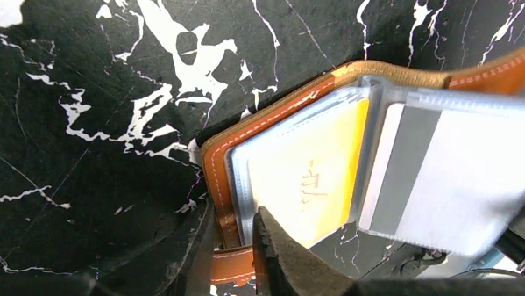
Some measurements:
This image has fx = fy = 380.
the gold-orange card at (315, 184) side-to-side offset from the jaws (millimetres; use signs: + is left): -36
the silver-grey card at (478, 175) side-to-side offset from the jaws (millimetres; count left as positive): -97
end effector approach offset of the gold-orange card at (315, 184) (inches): 0.6
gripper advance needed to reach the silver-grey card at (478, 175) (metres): 0.008
